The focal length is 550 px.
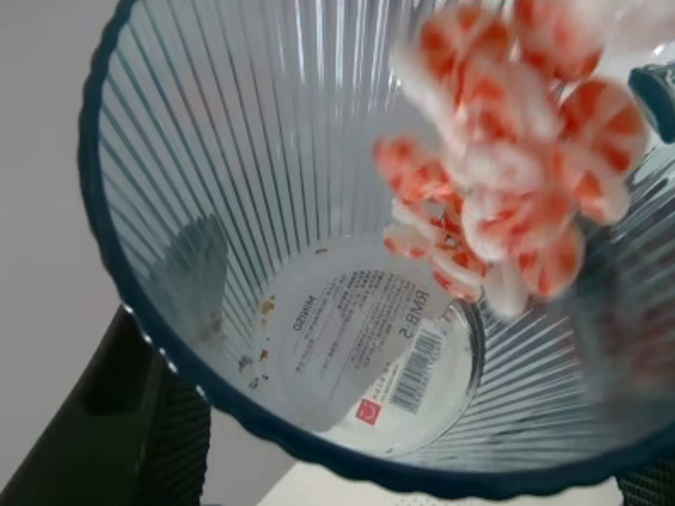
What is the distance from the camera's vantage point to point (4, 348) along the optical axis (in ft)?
1.625

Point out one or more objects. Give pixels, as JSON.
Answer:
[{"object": "tipped cup", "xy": [237, 174]}, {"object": "solid", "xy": [519, 155]}]

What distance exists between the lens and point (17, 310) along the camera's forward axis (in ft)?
1.622

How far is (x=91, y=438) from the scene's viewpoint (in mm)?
72

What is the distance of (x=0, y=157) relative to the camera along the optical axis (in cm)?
50.1

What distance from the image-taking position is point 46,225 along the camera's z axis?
49.4 centimetres

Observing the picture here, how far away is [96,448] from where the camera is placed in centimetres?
7.1

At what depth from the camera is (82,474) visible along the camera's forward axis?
68mm

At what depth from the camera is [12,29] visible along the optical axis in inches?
19.70
